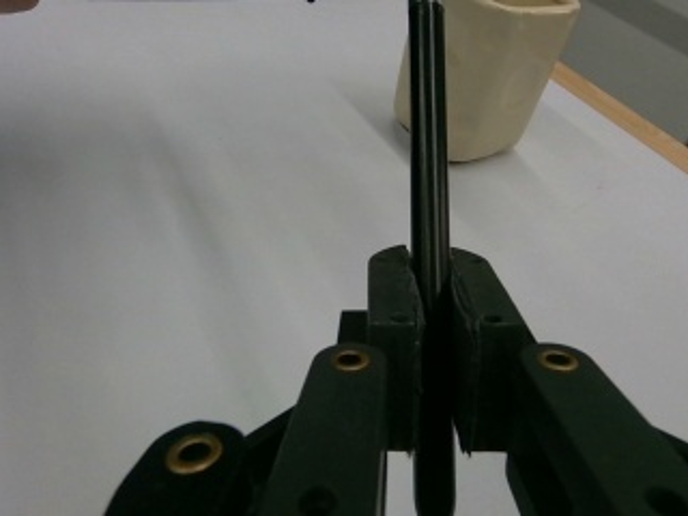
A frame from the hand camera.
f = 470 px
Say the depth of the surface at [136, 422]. approx. 184 millimeters
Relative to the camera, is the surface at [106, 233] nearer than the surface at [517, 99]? yes
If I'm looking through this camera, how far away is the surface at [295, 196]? approx. 283 millimeters
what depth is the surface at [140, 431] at approx. 182 millimeters
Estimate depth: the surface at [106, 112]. approx. 316 millimeters
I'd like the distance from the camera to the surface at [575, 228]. approx. 294 millimeters
